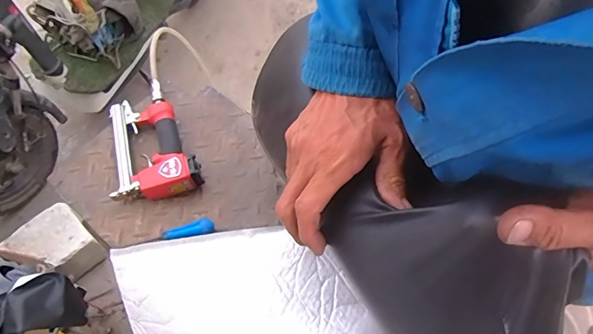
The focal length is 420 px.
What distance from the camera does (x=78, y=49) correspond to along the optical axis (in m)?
1.59

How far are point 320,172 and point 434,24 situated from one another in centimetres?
15.0

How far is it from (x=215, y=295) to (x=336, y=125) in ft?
1.22

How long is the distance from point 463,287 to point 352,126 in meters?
0.14

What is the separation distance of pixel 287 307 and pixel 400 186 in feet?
1.07

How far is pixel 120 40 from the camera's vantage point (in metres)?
1.57

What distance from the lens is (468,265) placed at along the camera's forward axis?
0.27 m

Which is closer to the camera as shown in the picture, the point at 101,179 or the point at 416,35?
the point at 416,35

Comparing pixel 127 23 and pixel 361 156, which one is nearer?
pixel 361 156

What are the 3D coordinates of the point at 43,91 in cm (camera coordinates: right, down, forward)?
(-89.9, -26.7, 150.6)

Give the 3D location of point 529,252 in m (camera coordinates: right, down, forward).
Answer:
(0.141, 0.052, 0.255)

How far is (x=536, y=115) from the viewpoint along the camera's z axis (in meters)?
0.19

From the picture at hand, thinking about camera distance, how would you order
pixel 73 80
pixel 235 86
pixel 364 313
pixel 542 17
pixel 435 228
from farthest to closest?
pixel 235 86 > pixel 73 80 > pixel 364 313 > pixel 435 228 > pixel 542 17

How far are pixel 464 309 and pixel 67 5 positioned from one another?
5.526ft

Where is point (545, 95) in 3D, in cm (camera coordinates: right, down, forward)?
(10.7, -3.1, 18.2)

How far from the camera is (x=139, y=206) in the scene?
689 mm

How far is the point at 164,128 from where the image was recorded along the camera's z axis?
2.364 ft

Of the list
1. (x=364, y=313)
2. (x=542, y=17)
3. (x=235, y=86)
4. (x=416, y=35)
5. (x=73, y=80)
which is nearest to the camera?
(x=542, y=17)

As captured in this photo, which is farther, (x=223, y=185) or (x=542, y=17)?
(x=223, y=185)

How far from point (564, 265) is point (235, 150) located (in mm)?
564

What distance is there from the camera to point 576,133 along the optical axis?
7.28 inches

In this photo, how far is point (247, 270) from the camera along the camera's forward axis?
61.6 cm

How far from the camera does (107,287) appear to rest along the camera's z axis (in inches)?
53.67
